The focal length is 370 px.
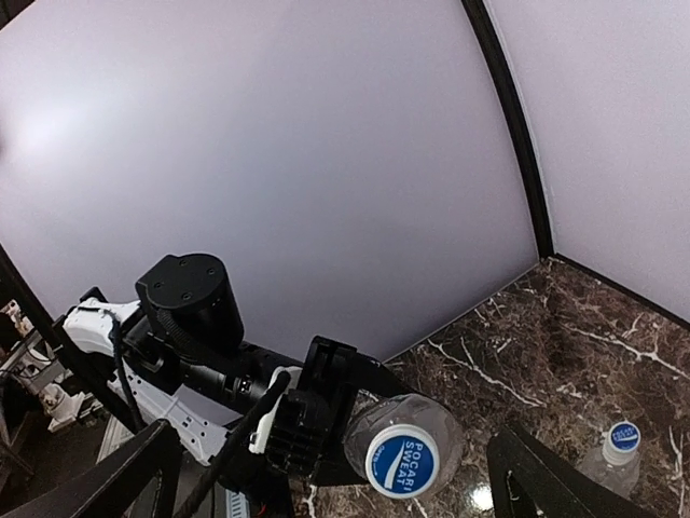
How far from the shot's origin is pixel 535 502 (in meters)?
0.069

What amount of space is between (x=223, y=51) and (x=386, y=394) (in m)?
0.546

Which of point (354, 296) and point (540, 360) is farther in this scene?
point (354, 296)

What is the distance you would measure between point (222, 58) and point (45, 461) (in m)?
3.146

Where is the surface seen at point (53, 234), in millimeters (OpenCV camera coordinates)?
(-497, -44, 521)

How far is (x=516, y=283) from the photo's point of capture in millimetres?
728

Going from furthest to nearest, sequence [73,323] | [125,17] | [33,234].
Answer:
[33,234] > [125,17] > [73,323]

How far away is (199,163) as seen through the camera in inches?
21.95

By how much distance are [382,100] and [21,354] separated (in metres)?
0.942

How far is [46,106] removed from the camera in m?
0.449

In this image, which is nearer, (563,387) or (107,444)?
(563,387)

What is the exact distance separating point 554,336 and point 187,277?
60.3 cm

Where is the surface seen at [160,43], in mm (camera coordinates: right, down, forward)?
(-278, -344, 474)

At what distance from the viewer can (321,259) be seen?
664 millimetres

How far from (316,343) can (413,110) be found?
52.0 cm

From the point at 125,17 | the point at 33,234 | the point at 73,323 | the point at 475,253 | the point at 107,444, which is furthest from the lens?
the point at 107,444

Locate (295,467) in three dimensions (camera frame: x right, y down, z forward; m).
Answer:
(-0.018, 0.094, 0.149)

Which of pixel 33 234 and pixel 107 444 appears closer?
pixel 33 234

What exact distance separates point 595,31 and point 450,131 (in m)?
0.331

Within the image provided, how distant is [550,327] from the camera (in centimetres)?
58.7

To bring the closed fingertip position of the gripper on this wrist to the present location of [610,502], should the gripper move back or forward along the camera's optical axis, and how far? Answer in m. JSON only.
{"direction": "back", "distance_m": 0.046}

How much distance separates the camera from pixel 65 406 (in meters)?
0.989

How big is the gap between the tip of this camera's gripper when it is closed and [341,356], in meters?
0.142

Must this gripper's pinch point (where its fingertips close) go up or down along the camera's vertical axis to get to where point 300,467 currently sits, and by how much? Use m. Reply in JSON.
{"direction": "down", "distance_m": 0.042}

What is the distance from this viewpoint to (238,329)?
9.94 inches

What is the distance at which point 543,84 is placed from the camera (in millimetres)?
545

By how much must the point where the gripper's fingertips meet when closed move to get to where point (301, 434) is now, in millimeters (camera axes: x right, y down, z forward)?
(-15, 26, 59)
